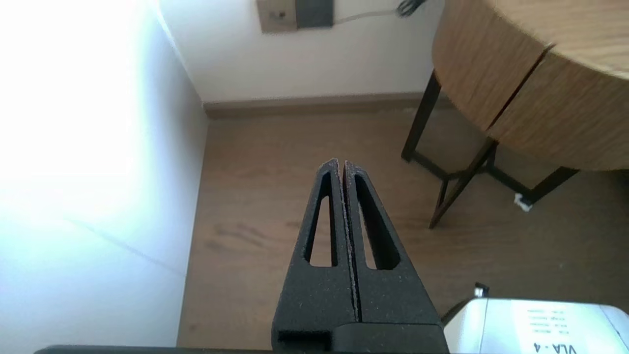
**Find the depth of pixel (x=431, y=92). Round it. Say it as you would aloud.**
twenty-eight inches

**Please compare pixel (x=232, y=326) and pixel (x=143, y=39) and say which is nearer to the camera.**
pixel (x=143, y=39)

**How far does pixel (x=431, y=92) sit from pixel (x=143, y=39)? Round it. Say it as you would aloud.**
twenty-six inches

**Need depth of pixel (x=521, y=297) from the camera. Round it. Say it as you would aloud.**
thirty-one inches

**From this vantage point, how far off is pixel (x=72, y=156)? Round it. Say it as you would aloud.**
nineteen inches

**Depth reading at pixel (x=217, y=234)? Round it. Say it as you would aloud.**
thirty-eight inches

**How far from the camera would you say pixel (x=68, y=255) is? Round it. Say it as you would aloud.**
eighteen inches

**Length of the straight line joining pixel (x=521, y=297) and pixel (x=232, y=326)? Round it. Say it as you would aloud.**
twenty-nine inches

